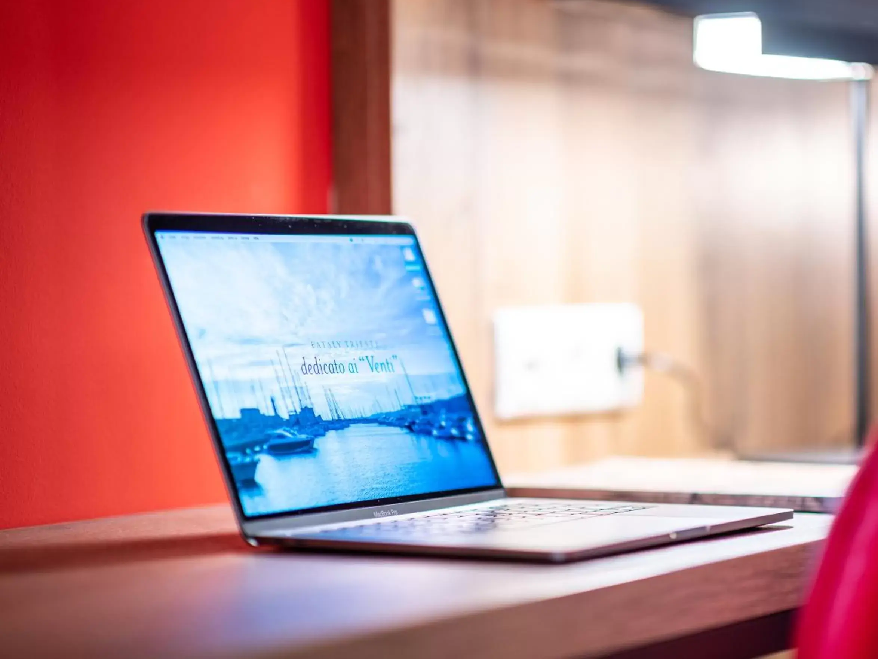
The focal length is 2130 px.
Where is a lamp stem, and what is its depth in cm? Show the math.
Position in the image: (859, 260)
Edge pixels: (859, 78), (863, 446)
Span in pixels = √((863 - 859)² + (446 - 78)²) = 368 px
Physical span ≈ 32.0 cm
Depth = focal length · physical span / span in pixels = 2130 · 32.0 / 368 = 185.2 cm
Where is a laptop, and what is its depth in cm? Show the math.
Position in the image: (364, 397)
Edge pixels: (144, 226), (678, 541)
Span in pixels = √((678 - 144)² + (541 - 226)²) = 620 px
Physical span ≈ 36.5 cm
Depth = focal length · physical span / span in pixels = 2130 · 36.5 / 620 = 125.4 cm
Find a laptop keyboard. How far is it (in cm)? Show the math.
Position in the image: (488, 519)
Edge pixels: (331, 532), (647, 505)
Span in pixels = √((647 - 331)² + (532 - 505)²) = 317 px
Physical span ≈ 18.3 cm
Depth = focal length · physical span / span in pixels = 2130 · 18.3 / 317 = 123.0 cm
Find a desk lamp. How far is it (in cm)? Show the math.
Position in the image: (751, 60)
Edge pixels: (754, 13), (858, 455)
Span in pixels = √((858 - 754)² + (455 - 13)²) = 454 px
Physical span ≈ 37.5 cm
Depth = focal length · physical span / span in pixels = 2130 · 37.5 / 454 = 175.9 cm
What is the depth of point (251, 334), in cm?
124.4
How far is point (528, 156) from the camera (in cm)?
161.1
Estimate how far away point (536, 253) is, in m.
1.61
